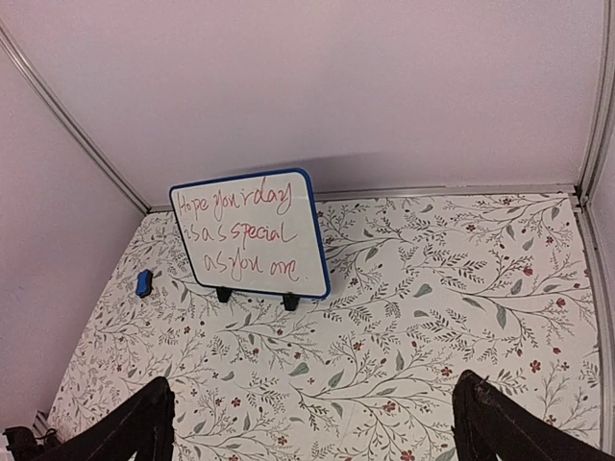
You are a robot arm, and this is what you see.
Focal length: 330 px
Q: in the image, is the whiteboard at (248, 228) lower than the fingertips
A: No.
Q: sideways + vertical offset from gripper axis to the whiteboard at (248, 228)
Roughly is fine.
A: It's 98 millimeters left and 136 millimeters down in the gripper's frame.
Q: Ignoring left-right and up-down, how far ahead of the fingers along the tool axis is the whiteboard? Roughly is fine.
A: Estimated 416 millimeters.
